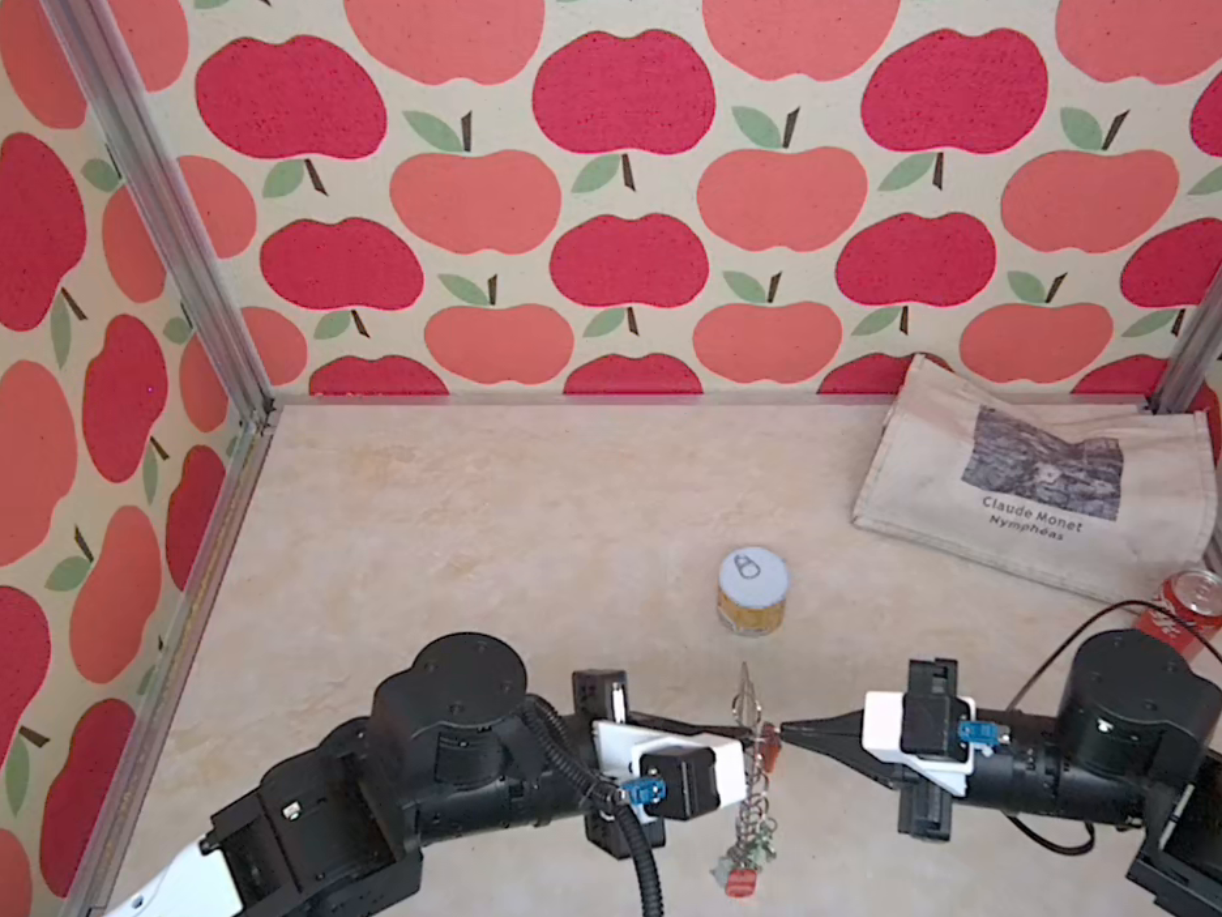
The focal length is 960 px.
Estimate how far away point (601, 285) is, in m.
1.15
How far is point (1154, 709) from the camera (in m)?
0.47
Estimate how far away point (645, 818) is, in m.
0.47
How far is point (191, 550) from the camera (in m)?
1.15
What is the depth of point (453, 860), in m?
0.87
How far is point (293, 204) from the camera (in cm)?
107.0
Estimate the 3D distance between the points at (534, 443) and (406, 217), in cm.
30.6
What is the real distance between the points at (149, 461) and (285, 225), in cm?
30.3
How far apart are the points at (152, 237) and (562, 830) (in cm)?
87.0
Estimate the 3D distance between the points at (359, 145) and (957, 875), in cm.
93.6
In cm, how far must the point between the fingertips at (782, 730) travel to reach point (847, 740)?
4.7
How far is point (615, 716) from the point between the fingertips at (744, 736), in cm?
10.3
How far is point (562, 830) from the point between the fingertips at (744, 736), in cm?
12.8
